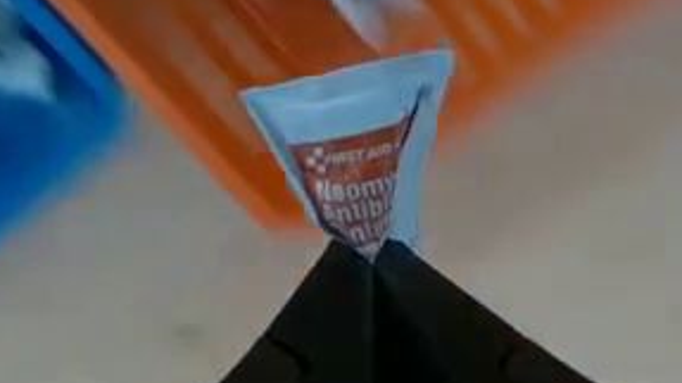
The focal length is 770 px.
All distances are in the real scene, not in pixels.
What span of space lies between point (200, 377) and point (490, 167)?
0.366 ft

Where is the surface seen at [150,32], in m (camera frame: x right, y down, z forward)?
(-0.037, -0.031, 0.147)

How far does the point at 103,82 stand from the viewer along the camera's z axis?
0.455 ft

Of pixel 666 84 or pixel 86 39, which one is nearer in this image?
pixel 86 39

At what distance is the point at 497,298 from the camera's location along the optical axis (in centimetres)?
22.9

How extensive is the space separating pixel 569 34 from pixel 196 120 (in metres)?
0.070

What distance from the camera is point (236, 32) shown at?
0.589ft

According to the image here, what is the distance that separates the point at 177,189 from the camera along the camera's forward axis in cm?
21.0

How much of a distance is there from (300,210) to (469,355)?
0.082 m

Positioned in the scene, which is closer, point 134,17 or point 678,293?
point 134,17

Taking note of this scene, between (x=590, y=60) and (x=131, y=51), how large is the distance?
11.5 cm

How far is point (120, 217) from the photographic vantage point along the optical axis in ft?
0.705

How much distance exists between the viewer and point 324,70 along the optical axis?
0.620 feet

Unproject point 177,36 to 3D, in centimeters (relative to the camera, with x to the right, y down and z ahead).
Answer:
(-3.4, -3.2, 15.5)

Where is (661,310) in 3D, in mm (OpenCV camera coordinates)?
(92, 34, 230)

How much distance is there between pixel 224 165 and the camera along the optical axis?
0.145 m

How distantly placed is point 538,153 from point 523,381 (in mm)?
145

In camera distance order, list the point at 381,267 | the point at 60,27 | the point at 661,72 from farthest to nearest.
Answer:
1. the point at 661,72
2. the point at 60,27
3. the point at 381,267

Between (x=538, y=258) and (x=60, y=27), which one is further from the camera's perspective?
(x=538, y=258)

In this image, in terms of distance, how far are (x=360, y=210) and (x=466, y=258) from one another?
12.3 cm

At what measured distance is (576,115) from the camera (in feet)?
0.657

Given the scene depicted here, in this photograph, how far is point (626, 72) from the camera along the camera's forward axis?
0.639ft

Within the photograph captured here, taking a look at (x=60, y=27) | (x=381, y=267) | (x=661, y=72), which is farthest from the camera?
(x=661, y=72)
